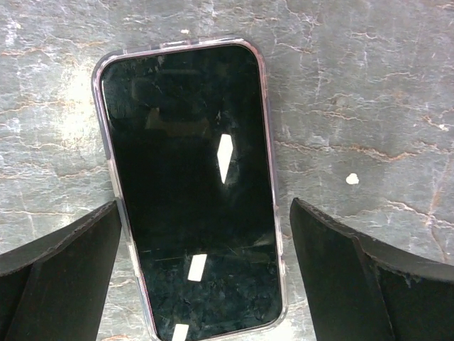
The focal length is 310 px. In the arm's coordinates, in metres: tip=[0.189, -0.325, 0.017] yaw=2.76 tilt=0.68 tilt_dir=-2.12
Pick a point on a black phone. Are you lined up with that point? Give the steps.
Black phone: at (191, 185)
Going straight down, the gripper lands at: (206, 209)
Gap right in the image ≈ -0.008 m
Gap up in the image ≈ 0.014 m
Image right, in the arm's axes = (cos(yaw), sin(yaw)) = (cos(2.76), sin(2.76)) = (-0.928, 0.372)
Image up, in the arm's axes = (-sin(yaw), cos(yaw)) = (-0.372, -0.928)
Move = gap right · image right + gap up · image up = -0.008 · (-0.928, 0.372) + 0.014 · (-0.372, -0.928) = (0.002, -0.016) m
Target = tip + move = (0.189, -0.325) + (0.002, -0.016) = (0.191, -0.341) m
Length of the move = √(0.002² + (-0.016)²) = 0.016 m
Lined up (within 0.02 m)? 0.016 < 0.02, so yes
